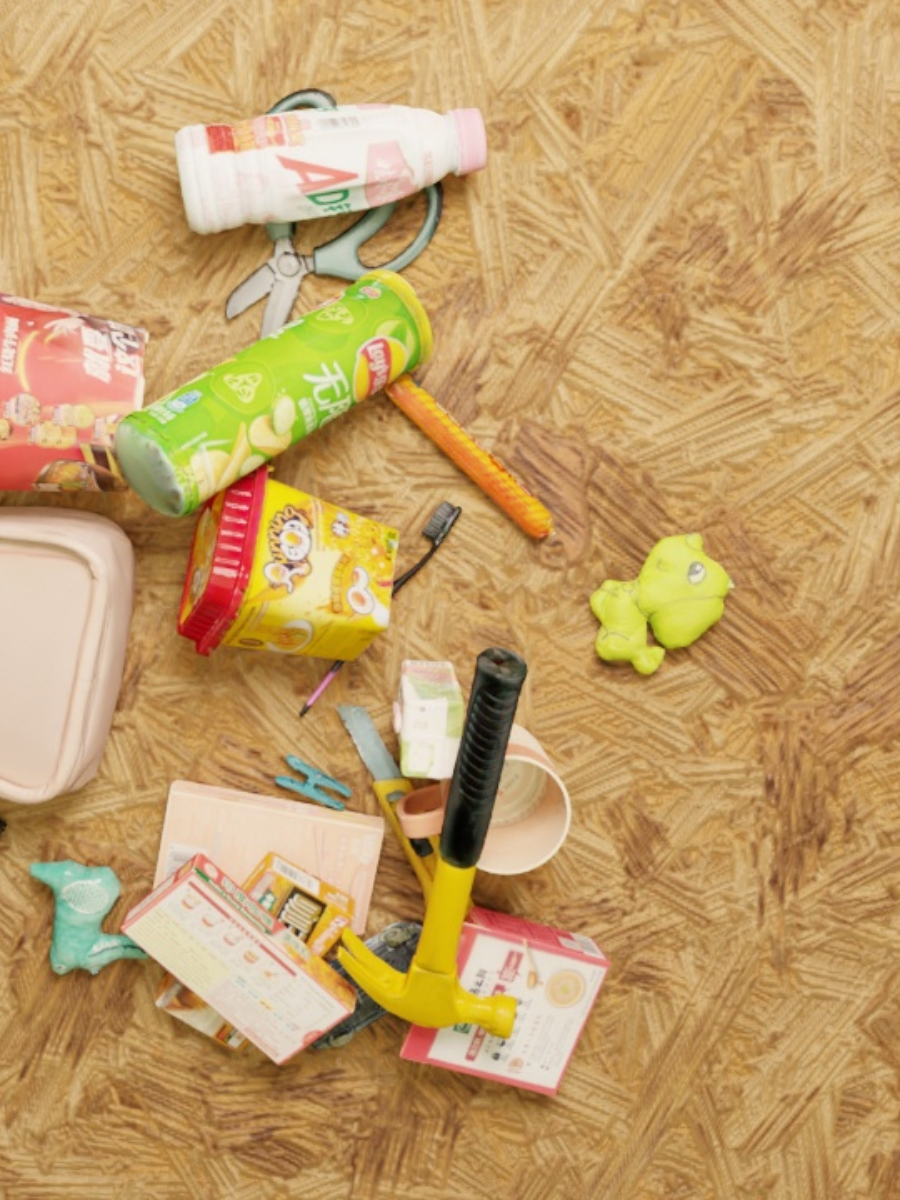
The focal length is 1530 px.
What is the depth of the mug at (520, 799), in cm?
106.1
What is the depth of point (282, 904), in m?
1.09
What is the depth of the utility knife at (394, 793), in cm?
111.1
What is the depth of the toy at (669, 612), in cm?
107.7
